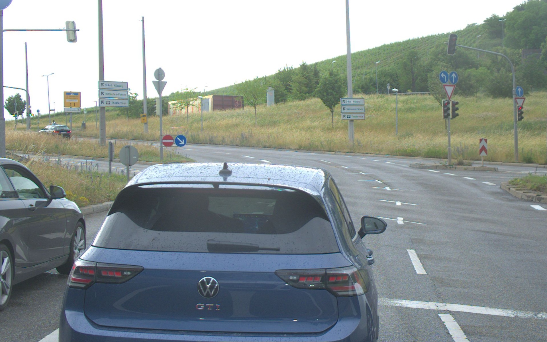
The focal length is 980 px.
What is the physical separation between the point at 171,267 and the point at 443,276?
814cm

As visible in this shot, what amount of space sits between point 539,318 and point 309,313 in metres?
5.27

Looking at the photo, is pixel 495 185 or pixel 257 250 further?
pixel 495 185

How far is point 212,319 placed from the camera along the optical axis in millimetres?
4782

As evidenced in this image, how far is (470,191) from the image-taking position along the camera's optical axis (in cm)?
2956

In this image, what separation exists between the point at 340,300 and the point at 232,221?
2.23 ft

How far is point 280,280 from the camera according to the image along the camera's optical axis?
475 centimetres

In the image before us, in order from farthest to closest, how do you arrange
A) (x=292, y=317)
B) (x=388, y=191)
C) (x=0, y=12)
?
(x=388, y=191) > (x=0, y=12) > (x=292, y=317)

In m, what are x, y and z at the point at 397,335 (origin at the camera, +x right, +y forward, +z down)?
(1.09, 8.45, 1.44)

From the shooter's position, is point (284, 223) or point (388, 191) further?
point (388, 191)

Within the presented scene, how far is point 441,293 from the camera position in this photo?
11158 millimetres

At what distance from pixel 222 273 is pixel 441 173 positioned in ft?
115

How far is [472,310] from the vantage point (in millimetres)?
9877

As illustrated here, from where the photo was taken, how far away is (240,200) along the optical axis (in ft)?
16.7

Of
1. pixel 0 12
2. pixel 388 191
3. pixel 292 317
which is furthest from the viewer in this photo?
pixel 388 191

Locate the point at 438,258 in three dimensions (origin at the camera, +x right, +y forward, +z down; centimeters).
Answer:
(245, 1438, 134)

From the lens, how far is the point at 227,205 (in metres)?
5.09

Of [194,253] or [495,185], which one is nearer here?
[194,253]

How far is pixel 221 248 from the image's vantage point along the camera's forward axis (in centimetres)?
488

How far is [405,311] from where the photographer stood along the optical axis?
9.63m

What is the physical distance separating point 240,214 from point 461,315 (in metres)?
5.03

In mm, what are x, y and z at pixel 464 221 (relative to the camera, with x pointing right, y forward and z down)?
(4086, 20722, 1138)

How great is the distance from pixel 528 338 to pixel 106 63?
171ft
